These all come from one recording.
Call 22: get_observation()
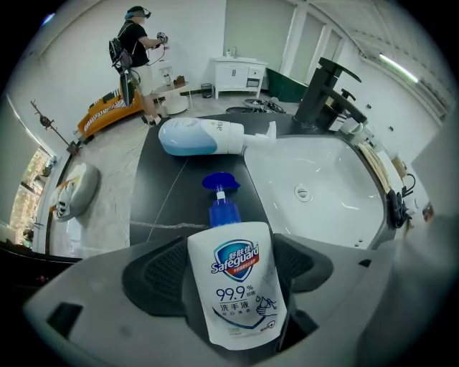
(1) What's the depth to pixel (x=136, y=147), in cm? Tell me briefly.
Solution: Roughly 117.7 centimeters.
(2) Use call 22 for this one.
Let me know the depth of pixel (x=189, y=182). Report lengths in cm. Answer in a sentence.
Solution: The camera is 14.6 centimeters from pixel (x=189, y=182).
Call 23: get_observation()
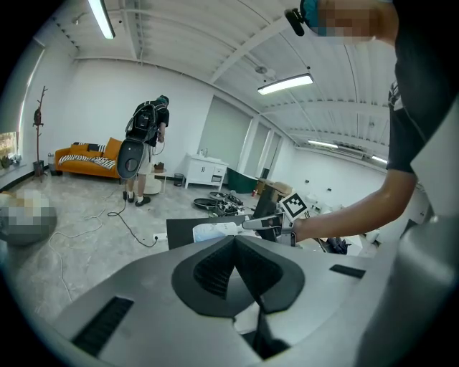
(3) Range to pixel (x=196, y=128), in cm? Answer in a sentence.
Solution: Its depth is about 256.3 centimeters.
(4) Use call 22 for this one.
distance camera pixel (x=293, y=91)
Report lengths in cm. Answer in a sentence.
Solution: The camera is 189.9 centimeters from pixel (x=293, y=91).
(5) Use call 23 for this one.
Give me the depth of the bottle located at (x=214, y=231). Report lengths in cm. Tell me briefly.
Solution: 28.2 centimeters from the camera.
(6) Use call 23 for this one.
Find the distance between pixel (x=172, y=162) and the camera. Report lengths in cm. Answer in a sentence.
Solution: The camera is 254.7 centimeters from pixel (x=172, y=162).
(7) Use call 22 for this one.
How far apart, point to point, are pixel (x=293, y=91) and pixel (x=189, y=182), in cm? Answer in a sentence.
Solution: I get 316.1 centimeters.
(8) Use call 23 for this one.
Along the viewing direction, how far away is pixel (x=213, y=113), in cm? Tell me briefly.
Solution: Roughly 267.7 centimeters.
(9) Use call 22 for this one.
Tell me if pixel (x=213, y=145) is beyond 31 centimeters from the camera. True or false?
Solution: False
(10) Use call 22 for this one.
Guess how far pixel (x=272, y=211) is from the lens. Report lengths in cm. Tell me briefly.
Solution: 14.1 centimeters from the camera.
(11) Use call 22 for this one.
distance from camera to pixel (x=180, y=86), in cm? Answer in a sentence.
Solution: Pixel (x=180, y=86) sits about 120.3 centimeters away.
